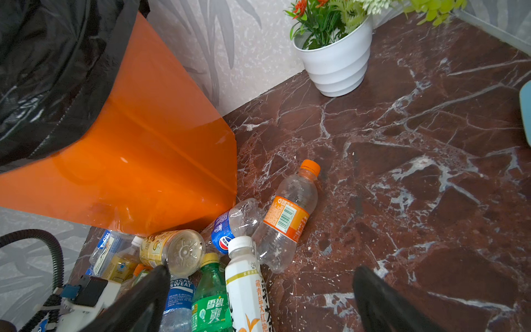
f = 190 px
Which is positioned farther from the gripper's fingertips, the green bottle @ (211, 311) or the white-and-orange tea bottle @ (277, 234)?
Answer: green bottle
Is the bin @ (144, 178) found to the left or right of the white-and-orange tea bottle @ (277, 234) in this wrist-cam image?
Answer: left
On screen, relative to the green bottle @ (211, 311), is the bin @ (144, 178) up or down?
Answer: up
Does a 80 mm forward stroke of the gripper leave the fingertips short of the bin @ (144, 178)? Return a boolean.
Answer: True
